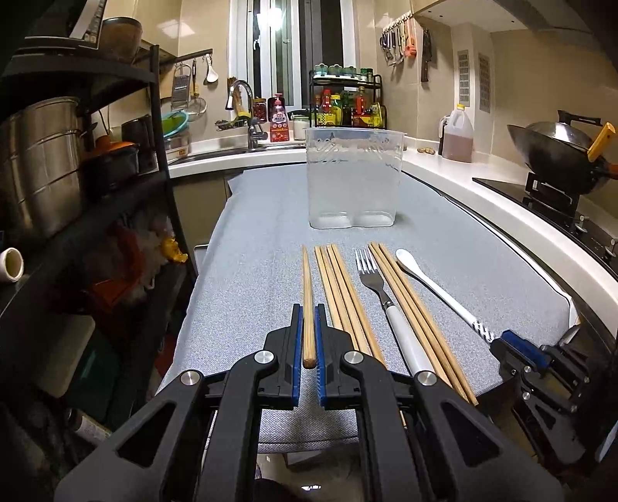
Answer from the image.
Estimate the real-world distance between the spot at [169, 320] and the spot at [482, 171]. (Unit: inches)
49.4 in
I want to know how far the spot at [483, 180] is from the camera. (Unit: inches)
18.8 in
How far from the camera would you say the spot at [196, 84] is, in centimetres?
101.5 cm
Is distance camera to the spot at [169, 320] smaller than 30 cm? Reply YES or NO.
NO
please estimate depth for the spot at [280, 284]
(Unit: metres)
0.257 m
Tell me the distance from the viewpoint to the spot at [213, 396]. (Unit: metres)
0.059 m
